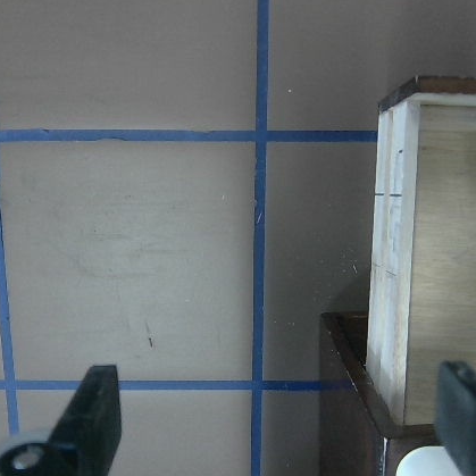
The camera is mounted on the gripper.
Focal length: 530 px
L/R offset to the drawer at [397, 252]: Right 8.1 centimetres.
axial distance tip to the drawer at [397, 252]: 17.1 centimetres.
